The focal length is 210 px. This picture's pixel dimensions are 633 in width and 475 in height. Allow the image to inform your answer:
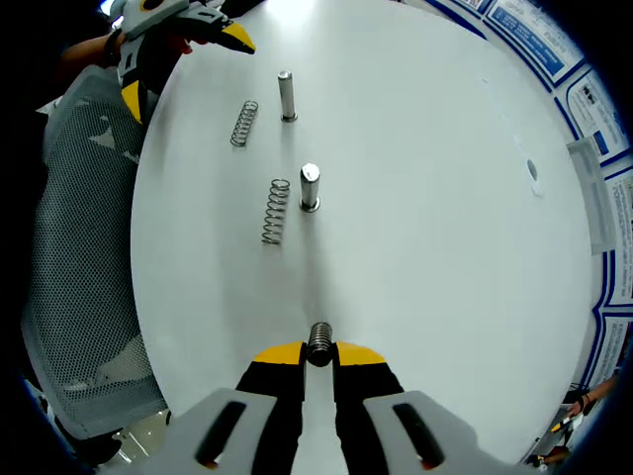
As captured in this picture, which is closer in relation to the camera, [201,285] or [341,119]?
[201,285]

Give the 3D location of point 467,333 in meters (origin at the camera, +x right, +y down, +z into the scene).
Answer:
(0.154, 0.094, 0.164)

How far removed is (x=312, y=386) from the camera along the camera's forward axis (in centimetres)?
15.2

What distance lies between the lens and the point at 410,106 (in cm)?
19.1

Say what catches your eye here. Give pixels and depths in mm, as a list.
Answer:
- spring (319, 341): 116 mm

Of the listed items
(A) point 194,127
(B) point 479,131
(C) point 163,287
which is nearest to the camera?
(C) point 163,287

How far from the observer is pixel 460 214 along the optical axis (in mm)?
178

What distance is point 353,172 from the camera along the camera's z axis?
17.5 cm

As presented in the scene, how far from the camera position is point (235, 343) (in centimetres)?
15.3

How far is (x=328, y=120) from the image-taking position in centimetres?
18.1

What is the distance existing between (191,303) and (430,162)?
267 mm

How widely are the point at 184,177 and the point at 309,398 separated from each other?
0.783 ft

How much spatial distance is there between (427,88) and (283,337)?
0.343 meters

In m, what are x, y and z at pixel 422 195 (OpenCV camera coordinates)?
(0.097, -0.046, 0.177)

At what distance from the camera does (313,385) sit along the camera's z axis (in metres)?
0.152

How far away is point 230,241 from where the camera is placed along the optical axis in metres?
0.163

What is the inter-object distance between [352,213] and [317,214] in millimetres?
29

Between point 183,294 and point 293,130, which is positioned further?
point 293,130
